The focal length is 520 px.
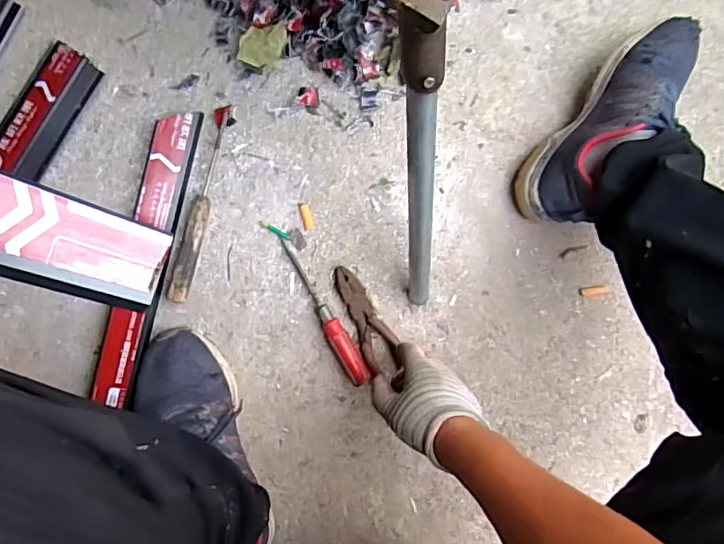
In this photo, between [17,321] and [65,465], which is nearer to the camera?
[65,465]

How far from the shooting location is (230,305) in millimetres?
630

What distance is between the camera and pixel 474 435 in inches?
16.97

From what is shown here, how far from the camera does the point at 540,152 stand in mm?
641

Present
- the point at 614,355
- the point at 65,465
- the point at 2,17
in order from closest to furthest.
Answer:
the point at 65,465 < the point at 2,17 < the point at 614,355

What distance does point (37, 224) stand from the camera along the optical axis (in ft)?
0.846

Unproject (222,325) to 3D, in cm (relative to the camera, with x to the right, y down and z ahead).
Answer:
(-16.9, 6.5, 62.9)

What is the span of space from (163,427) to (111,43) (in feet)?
1.446

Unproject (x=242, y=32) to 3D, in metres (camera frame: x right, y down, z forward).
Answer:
(-0.143, -0.287, 0.620)

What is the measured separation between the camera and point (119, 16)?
0.605m

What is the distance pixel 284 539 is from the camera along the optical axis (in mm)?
644

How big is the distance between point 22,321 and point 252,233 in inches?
11.11

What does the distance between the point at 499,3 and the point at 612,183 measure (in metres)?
0.289

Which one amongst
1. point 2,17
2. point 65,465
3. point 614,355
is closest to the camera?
point 65,465

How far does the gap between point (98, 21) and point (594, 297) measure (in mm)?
701

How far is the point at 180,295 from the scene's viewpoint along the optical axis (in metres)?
0.600

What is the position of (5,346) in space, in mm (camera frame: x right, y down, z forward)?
(-411, 86, 597)

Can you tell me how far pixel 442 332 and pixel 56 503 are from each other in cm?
49.0

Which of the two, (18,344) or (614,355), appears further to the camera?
(614,355)

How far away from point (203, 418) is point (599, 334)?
0.512 m

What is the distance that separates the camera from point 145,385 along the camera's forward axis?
1.925 ft

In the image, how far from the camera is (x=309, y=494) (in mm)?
647
